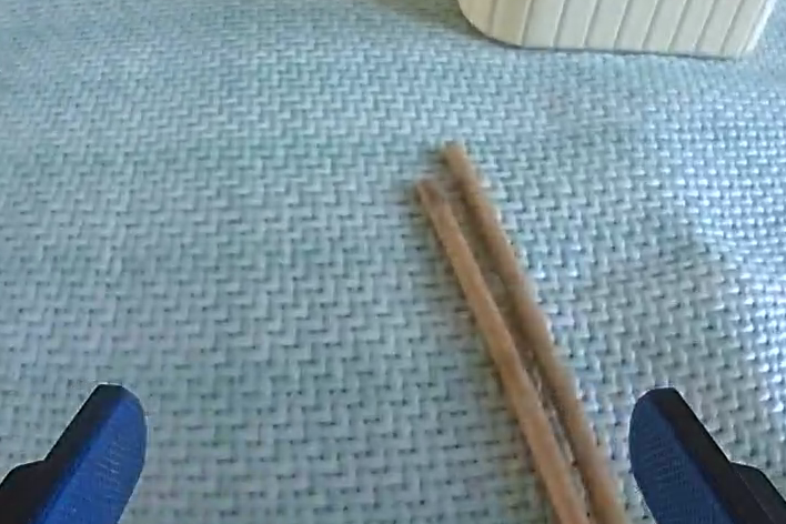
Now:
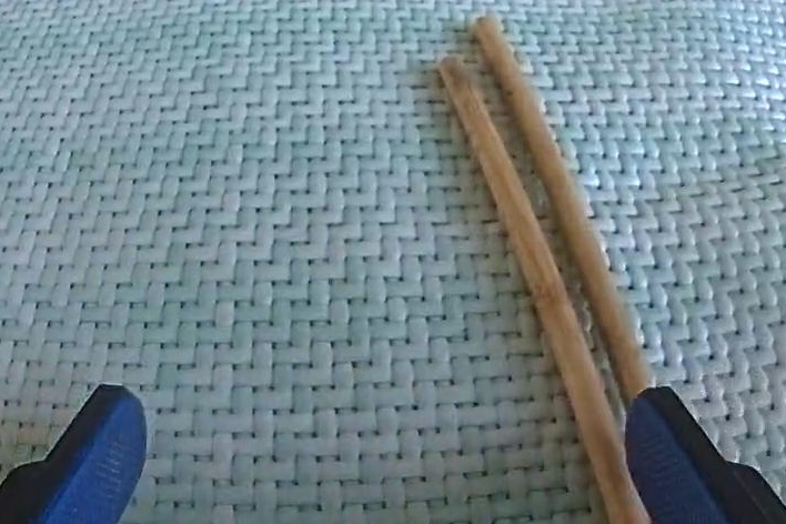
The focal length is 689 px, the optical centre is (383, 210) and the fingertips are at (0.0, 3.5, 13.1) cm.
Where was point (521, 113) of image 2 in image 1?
[482, 222]
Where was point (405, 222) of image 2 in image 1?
[397, 313]
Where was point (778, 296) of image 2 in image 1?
[688, 356]
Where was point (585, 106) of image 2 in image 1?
[533, 213]
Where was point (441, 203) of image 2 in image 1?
[423, 297]
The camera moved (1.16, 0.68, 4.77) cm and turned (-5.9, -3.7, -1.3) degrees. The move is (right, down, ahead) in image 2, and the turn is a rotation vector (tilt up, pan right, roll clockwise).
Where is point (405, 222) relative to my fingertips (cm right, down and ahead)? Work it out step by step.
In image 1: (397, 313)
Lens distortion: small
With the camera's turn undone = (397, 313) rotated by (5.9, 3.7, 1.3) degrees = (440, 242)
Shift in x = 440 - 405 = 35 px
Pixels from centre = 440 - 383 = 57 px
Depth = (focal length * move right - pixels from centre * move ahead) / shift = (689 * 1.16 - 57 * 4.77) / 35 = (799.24 - 271.89) / 35 = 527.35 / 35 = 15.1 cm
Right of the camera = (x - centre x) * depth / focal length = (405 - 383) * 15.1 / 689 = 0.5 cm
Down from the camera = (y - centre y) * depth / focal length = (222 - 210) * 15.1 / 689 = 0.3 cm
From the fingertips = (right, down, depth) - fingertips = (0.5, 0.3, 15.1) - (0.0, 3.5, 13.1) = (0.5, -3.2, 2.0) cm
Would the fingertips close on that exact spot? no
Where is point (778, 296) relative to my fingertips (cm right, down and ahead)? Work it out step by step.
In image 1: (688, 356)
Lens distortion: too large to triangulate
Estimated depth: about 14.4 cm
Right of the camera: about 9.4 cm
Down from the camera: about 2.1 cm
From the fingertips = (right, down, depth) - fingertips = (9.4, 2.1, 14.4) - (0.0, 3.5, 13.1) = (9.4, -1.4, 1.3) cm
Would the fingertips close on that exact spot? no
